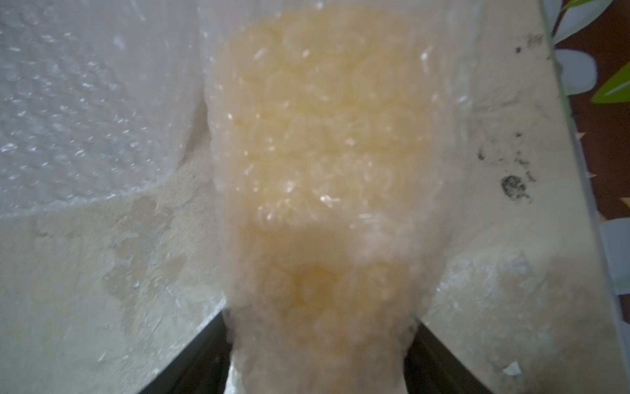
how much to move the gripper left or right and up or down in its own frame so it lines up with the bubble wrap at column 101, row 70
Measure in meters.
left by 0.127 m; up by 0.092 m
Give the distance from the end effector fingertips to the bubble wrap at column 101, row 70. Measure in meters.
0.178 m
